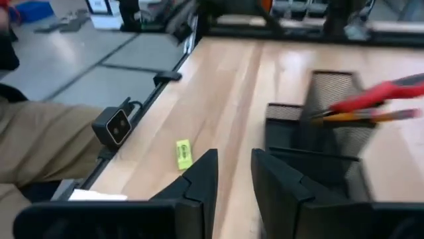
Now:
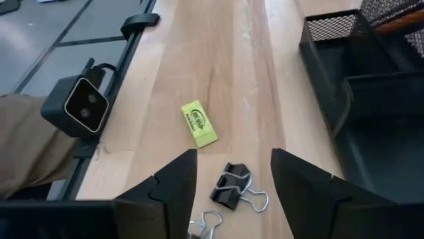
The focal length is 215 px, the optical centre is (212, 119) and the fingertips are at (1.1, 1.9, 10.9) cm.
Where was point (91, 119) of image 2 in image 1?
[118, 135]
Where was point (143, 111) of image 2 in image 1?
[151, 137]
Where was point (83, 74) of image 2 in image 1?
[121, 106]
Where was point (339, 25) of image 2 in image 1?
[291, 112]
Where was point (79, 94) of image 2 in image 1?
[116, 119]
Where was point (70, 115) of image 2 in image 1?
[108, 130]
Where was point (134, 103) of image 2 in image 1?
[147, 131]
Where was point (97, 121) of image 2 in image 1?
[121, 137]
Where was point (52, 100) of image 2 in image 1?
[100, 119]
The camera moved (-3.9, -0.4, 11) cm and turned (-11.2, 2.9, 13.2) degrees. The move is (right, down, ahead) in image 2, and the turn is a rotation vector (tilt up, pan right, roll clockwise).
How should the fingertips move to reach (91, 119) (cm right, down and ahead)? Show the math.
Match in image 1: (118, 135)
Lens distortion: small
Without the rotation = (118, 135) rotated by (11.2, -2.9, -13.2) degrees = (107, 116)
Parallax in x = 107 - 91 = 16 px
Pixels from centre = 107 - 212 = -105 px
Depth = (focal length * move right - pixels from centre * move ahead) / parallax = (215 * (-3.9) - (-105) * 11) / 16 = (-838.5 - (-1155)) / 16 = 316.5 / 16 = 19.8 cm
Right of the camera: about -11.3 cm
Down from the camera: about -0.1 cm
Offset = (right, down, depth) - fingertips = (-11.3, -0.1, 19.8) - (1.1, 1.9, 10.9) = (-12.4, -2.0, 8.9) cm
Would closing now pinch that exact spot? no
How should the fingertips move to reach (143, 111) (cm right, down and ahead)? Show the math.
Match in image 1: (151, 137)
Lens distortion: small
Without the rotation = (151, 137) rotated by (11.2, -2.9, -13.2) degrees = (140, 110)
Parallax in x = 140 - 143 = -3 px, too small to triangulate
Depth: about 23.3 cm
Right of the camera: about -7.6 cm
Down from the camera: about -1.0 cm
Offset = (right, down, depth) - fingertips = (-7.6, -1.0, 23.3) - (1.1, 1.9, 10.9) = (-8.7, -2.9, 12.4) cm
Would closing now pinch that exact spot? no
